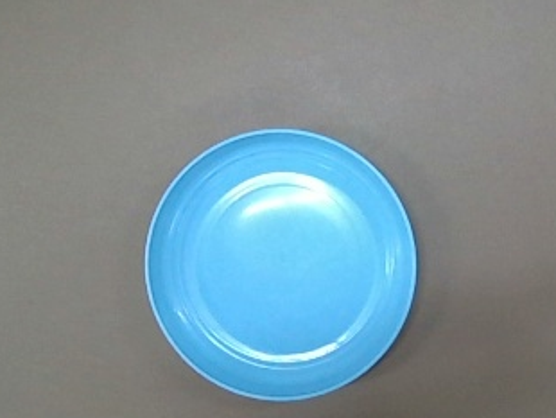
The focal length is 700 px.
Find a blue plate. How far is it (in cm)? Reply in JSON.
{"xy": [278, 243], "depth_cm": 52.1}
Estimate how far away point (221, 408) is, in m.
0.533
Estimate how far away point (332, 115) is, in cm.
52.4
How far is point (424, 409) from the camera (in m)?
0.526
